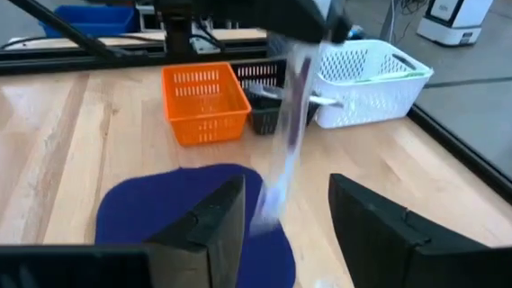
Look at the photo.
In image terms, to be aligned with the gripper, the orange slotted basket located at <207, 106> must travel to the right.
Given the location of the black basket located at <263, 72>, the move that brings the orange slotted basket located at <207, 106> there in camera terms is 9.5 centimeters right, 6.6 centimeters up and 3.7 centimeters forward.
